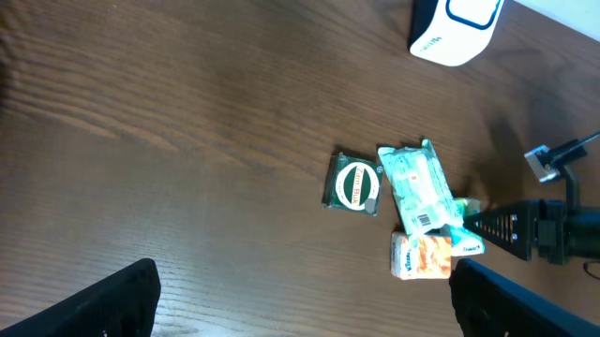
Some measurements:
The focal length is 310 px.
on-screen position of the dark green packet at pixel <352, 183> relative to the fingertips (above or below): Above.
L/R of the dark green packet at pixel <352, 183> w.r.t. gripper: Right.
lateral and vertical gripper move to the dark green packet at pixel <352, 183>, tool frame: 5.9 cm right, 10.0 cm down.
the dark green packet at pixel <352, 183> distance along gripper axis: 24.3 cm.
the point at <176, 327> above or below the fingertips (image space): Below.
